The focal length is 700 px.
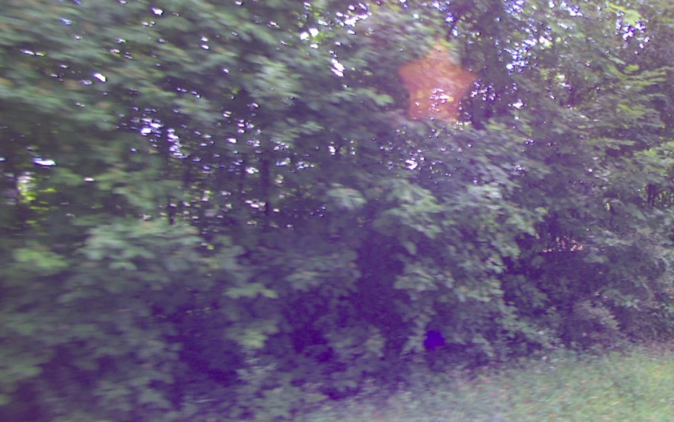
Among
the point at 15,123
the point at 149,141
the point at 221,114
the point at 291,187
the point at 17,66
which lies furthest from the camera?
the point at 291,187

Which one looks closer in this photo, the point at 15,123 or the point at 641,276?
the point at 15,123

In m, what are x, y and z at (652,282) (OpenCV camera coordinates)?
(3.24, 0.71, 6.90)

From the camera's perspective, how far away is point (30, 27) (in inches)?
132

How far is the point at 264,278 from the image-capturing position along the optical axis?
455 cm

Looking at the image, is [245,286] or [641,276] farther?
[641,276]

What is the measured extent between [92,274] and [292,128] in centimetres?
127

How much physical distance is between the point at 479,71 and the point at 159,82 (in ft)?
10.7

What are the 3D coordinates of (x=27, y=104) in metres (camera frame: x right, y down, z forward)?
(-1.36, -0.45, 3.29)

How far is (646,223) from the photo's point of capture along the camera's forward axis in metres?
6.70

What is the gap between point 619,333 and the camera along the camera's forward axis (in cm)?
689

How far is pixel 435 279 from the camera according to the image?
5.82 meters

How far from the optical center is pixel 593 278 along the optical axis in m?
7.42

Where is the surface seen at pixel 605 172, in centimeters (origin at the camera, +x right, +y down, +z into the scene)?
(255, -35, 645)

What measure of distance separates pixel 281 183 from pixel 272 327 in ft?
8.31

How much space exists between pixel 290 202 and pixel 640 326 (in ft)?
15.6

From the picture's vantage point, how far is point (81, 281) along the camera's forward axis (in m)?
3.57

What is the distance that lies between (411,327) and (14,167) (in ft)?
14.7

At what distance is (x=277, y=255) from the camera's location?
4.54 m

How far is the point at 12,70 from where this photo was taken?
3238mm

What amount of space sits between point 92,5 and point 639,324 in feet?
20.2

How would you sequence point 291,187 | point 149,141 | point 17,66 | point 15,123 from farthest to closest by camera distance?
1. point 291,187
2. point 149,141
3. point 15,123
4. point 17,66

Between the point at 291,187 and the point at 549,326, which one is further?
the point at 549,326
